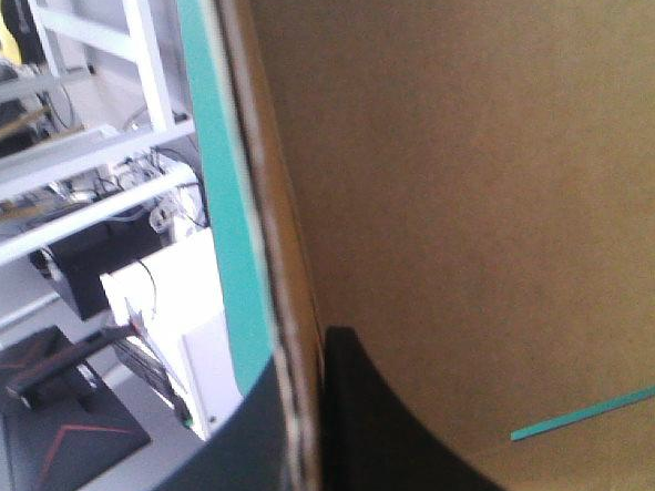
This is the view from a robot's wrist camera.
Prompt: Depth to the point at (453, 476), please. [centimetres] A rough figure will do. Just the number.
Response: 7

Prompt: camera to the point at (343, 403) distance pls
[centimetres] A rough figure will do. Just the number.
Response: 9

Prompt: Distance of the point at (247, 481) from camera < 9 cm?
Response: yes

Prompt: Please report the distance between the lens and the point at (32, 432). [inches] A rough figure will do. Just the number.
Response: 52

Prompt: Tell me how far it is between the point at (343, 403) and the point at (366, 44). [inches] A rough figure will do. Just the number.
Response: 4

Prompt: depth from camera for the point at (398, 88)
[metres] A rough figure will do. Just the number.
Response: 0.15

